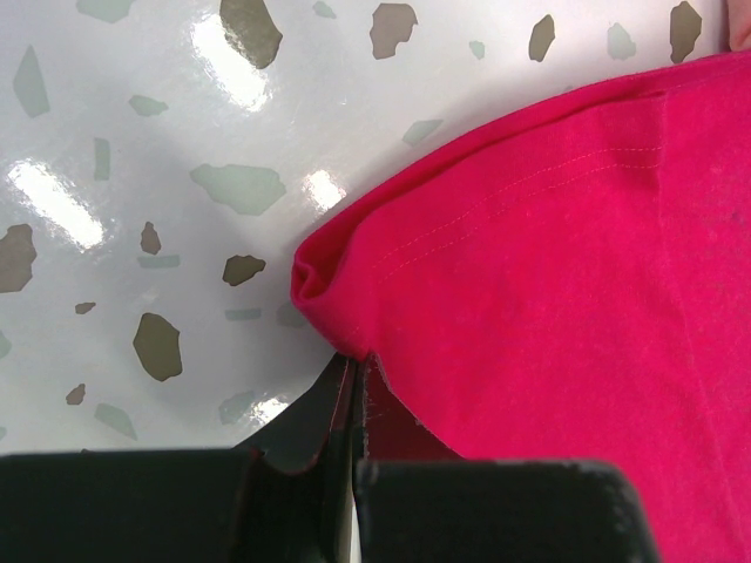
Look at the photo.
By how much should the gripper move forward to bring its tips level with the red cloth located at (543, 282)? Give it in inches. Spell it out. One inch.
